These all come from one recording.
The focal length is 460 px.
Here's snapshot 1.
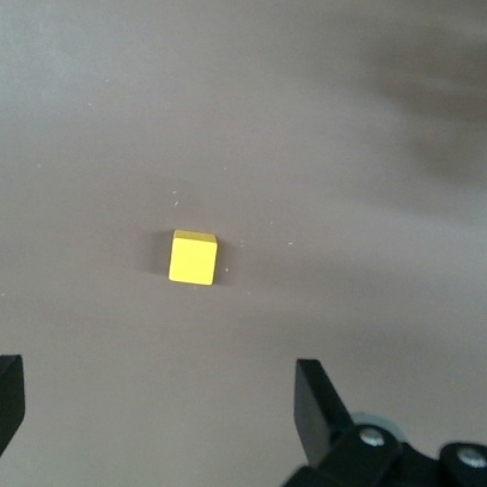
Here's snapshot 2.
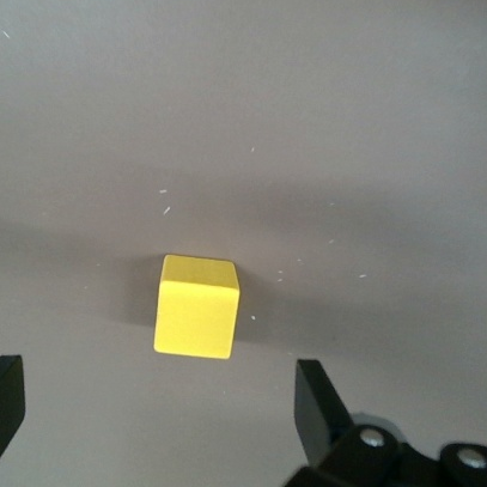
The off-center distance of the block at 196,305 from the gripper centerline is 1.4 cm right.
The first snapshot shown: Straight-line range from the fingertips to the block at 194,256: 36.2 cm.
